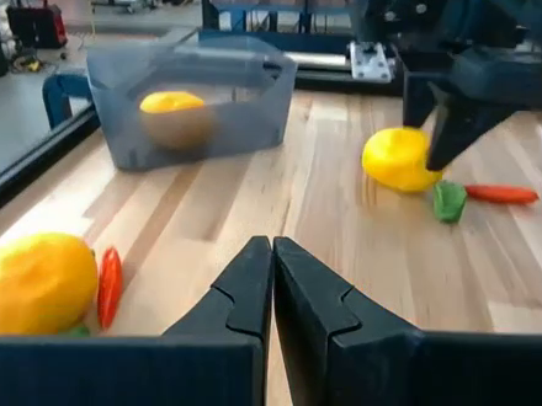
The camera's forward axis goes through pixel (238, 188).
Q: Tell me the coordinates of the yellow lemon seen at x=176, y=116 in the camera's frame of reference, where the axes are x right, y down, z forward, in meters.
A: (-0.056, -0.066, 0.367)
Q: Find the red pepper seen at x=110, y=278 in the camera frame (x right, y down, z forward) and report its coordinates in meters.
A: (-0.081, 0.057, 0.252)
